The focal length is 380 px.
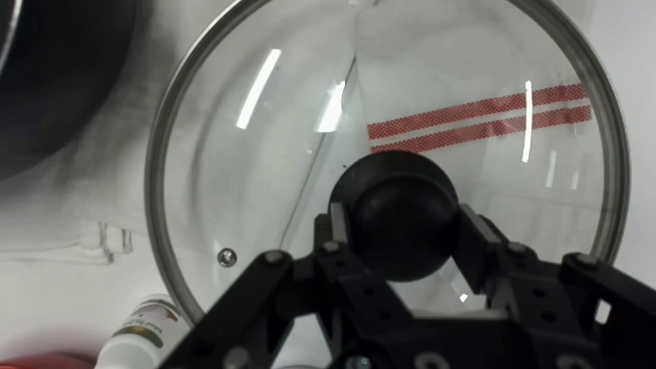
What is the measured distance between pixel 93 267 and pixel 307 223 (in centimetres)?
15.1

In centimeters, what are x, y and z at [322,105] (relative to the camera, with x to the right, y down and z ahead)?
(-0.4, -5.1, 24.0)

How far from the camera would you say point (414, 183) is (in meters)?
0.153

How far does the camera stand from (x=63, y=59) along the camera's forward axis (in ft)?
0.547

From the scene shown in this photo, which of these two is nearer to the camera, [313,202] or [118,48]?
[118,48]

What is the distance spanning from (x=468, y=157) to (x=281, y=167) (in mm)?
124

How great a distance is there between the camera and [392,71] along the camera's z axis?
23.6 cm

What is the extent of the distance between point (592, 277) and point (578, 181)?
0.170 meters

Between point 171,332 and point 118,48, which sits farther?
point 171,332

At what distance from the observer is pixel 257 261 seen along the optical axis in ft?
0.378

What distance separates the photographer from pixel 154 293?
0.868 feet

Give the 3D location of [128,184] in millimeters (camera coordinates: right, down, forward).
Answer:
(-131, -1, 246)

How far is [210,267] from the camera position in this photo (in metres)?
0.261

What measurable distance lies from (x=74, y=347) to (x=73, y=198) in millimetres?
111

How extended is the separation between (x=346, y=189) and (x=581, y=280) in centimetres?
9.1

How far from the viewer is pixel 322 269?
114 mm

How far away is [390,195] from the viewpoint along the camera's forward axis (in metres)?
0.152

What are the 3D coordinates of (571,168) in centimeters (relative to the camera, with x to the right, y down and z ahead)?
(16.2, -1.2, 25.2)

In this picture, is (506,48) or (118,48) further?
(506,48)

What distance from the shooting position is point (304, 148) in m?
0.246

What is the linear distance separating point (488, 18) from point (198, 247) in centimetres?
23.8
